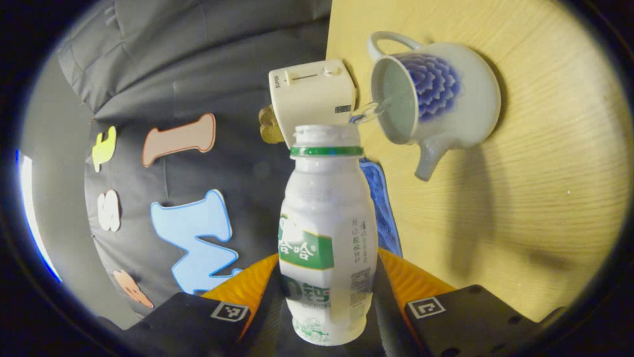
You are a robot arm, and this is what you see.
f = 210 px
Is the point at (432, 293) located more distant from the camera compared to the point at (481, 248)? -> No
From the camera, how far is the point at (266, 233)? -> 51.9 cm
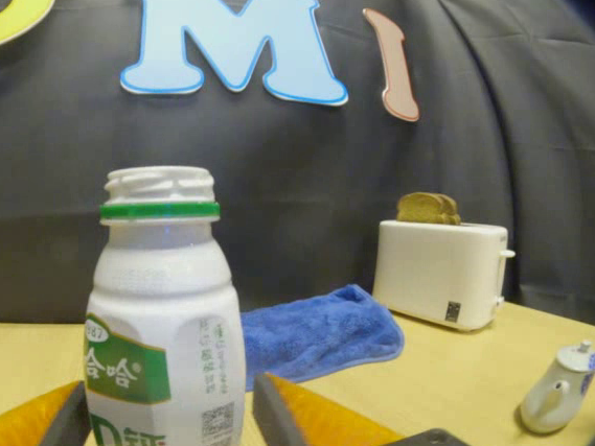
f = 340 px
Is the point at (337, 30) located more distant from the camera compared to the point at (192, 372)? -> Yes
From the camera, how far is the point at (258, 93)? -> 49.0 cm
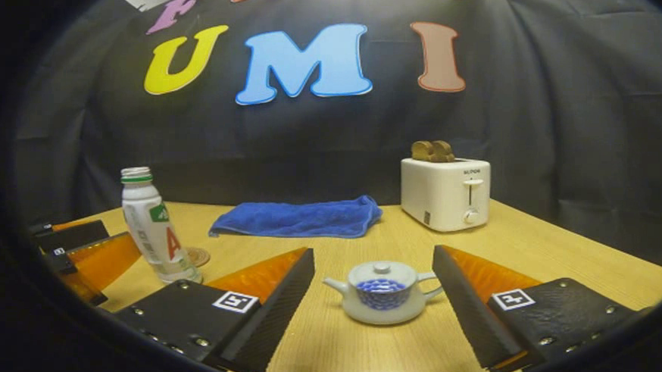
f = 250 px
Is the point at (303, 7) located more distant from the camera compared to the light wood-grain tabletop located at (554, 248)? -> Yes
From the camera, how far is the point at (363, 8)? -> 54.8 cm
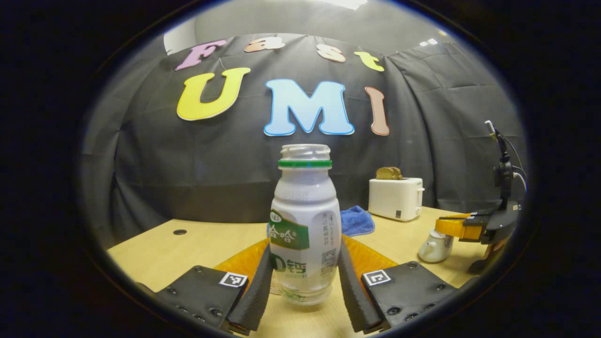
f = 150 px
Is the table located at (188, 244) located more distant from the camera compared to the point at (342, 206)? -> No
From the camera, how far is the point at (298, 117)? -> 57.1 cm
